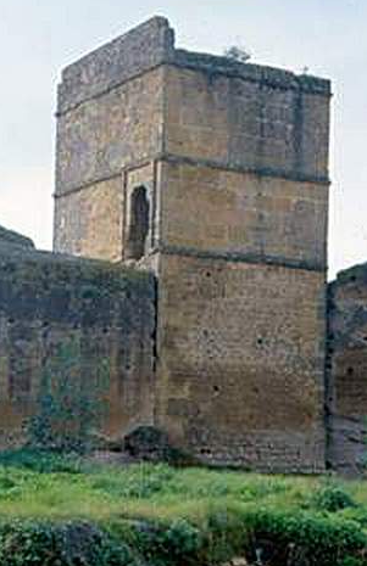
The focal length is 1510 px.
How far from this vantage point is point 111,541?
11.0 metres

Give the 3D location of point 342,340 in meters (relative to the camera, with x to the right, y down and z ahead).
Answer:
(2.26, 0.82, 21.55)

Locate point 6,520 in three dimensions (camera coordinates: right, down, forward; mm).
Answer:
(-1266, 1703, 10778)

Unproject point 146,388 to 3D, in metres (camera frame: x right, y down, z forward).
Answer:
(-0.47, 1.37, 19.44)

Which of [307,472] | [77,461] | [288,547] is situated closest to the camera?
[288,547]

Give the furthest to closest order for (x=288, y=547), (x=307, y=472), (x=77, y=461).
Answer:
(x=307, y=472), (x=77, y=461), (x=288, y=547)

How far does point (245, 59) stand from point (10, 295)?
5499 millimetres

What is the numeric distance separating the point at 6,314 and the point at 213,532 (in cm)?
686

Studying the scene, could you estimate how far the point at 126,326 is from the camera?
63.3 ft

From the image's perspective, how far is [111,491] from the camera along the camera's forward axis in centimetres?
1367

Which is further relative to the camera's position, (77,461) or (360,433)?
(360,433)

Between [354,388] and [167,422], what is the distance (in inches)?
127

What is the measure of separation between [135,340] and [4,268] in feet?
6.82

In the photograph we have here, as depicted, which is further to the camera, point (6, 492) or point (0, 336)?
point (0, 336)

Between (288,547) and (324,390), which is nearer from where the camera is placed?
(288,547)

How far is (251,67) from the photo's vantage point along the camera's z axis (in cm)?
2087

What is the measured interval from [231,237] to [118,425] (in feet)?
10.5

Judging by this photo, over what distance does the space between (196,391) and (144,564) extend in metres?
8.88

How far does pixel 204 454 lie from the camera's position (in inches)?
783

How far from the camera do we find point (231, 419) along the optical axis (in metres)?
20.3

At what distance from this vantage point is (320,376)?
21245 millimetres

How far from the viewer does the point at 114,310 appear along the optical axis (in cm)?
1915

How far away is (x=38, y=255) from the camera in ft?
61.7
